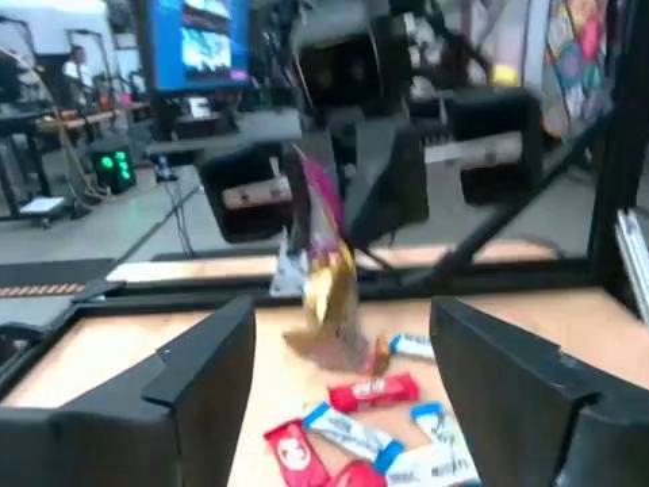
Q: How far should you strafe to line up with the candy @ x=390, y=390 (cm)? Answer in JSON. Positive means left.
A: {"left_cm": -7.2}
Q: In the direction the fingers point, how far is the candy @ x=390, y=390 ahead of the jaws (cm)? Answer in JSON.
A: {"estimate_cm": 25.6}
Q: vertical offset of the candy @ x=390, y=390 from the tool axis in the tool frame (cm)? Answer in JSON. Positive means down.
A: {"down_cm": 22.0}
